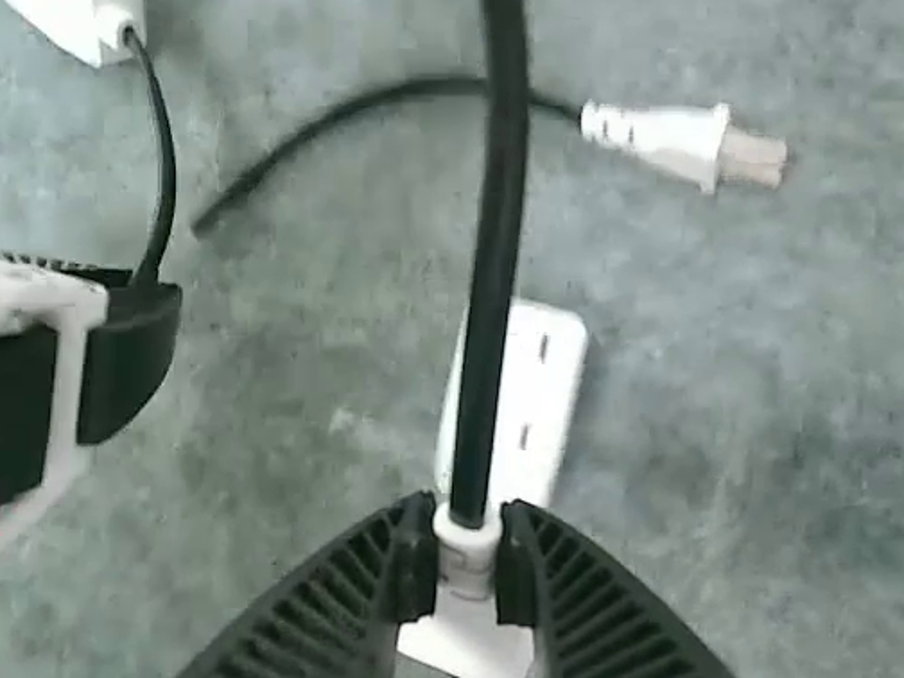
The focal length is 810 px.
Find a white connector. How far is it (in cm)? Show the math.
Pixel: (695, 146)
Opposite edges: (606, 147), (786, 149)
Size in the image = √((786 − 606)² + (149 − 147)²) = 180 px
Real size ≈ 4.9 cm
Depth = focal length × real size / size in the image = 810 × 4.9 / 180 = 22.1 cm
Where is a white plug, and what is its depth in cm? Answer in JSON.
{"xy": [81, 2], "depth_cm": 22.9}
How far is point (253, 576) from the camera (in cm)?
21.5
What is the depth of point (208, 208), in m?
0.235
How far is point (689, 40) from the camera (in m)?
0.230
